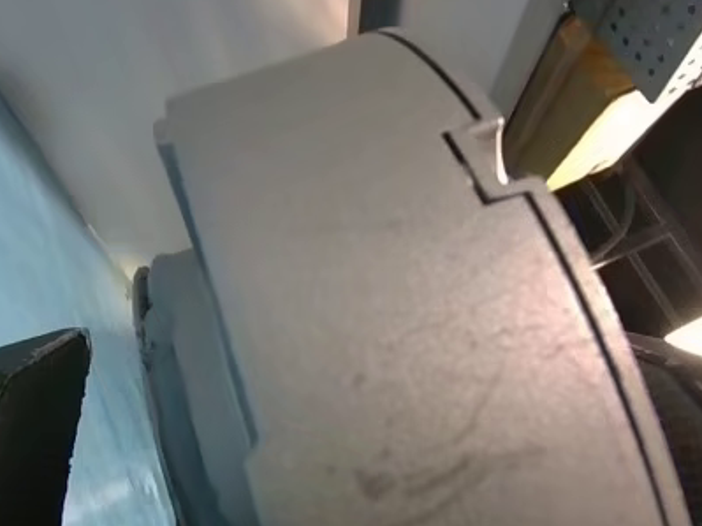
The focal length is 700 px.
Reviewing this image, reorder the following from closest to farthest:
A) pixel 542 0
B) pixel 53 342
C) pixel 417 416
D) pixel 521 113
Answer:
pixel 417 416
pixel 53 342
pixel 542 0
pixel 521 113

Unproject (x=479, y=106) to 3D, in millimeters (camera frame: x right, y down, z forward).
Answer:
(13, -16, 73)

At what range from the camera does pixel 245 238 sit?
0.208 ft

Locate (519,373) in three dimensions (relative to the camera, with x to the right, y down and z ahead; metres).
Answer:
(0.014, 0.010, 0.062)

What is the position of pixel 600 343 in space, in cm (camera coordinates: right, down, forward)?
(2.2, 0.7, 6.4)

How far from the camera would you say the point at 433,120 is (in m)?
0.071

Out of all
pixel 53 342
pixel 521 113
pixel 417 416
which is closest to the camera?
pixel 417 416

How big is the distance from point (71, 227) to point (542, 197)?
81.3cm

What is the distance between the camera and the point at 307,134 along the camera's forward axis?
0.070 metres

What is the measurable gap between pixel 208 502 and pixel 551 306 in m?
0.038

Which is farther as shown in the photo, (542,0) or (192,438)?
(542,0)

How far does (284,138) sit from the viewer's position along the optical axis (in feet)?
0.227

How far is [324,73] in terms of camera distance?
75mm

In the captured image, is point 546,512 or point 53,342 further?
point 53,342

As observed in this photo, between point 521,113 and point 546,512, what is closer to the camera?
point 546,512

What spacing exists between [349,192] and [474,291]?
15 mm

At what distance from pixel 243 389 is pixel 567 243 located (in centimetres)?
3.3

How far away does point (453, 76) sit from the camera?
0.246 feet

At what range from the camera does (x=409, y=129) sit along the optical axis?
0.232 ft

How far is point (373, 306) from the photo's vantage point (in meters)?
0.062

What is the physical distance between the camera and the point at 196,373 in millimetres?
72

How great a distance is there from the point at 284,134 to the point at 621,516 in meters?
0.045
